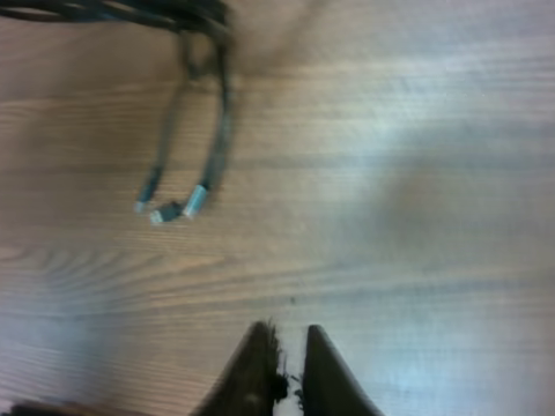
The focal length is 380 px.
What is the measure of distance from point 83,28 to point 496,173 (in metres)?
0.39

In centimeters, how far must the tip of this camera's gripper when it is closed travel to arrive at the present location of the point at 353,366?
26.5

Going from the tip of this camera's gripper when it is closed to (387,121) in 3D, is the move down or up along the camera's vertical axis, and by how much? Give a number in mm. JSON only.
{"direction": "up", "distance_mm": 101}

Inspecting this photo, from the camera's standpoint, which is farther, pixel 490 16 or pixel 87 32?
pixel 87 32

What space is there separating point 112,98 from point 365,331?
0.32 m

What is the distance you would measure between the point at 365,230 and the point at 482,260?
0.09 m

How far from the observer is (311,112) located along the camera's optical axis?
306mm

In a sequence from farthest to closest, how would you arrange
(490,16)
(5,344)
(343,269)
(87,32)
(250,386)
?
(5,344) → (87,32) → (343,269) → (490,16) → (250,386)

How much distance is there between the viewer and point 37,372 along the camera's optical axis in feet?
1.52

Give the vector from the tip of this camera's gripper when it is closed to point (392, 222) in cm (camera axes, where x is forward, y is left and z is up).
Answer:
(20.4, -8.9, 2.3)

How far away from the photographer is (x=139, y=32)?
0.34m

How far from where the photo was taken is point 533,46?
0.814 feet

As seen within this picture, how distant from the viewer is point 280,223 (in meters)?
0.33

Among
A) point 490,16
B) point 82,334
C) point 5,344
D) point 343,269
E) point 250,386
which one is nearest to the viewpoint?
point 250,386

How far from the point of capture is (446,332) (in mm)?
298

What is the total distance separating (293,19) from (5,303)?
1.512 ft

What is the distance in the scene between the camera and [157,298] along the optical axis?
38.7 centimetres

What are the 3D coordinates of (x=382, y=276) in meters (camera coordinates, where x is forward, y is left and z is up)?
(0.308, -0.087, -0.057)

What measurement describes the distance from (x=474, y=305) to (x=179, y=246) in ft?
0.87

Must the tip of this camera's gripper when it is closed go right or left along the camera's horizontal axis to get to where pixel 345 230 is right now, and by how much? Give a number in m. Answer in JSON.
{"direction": "right", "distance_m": 0.053}

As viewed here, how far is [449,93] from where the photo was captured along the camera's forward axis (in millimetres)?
270

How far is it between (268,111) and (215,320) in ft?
0.67

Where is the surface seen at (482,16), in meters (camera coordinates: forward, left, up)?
(0.255, -0.145, 0.135)

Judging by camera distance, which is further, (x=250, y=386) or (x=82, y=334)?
(x=82, y=334)

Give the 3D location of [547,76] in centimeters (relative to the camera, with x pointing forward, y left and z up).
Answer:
(24.8, -18.7, 9.1)

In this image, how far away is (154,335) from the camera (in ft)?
1.30

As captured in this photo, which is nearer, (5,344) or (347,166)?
(347,166)
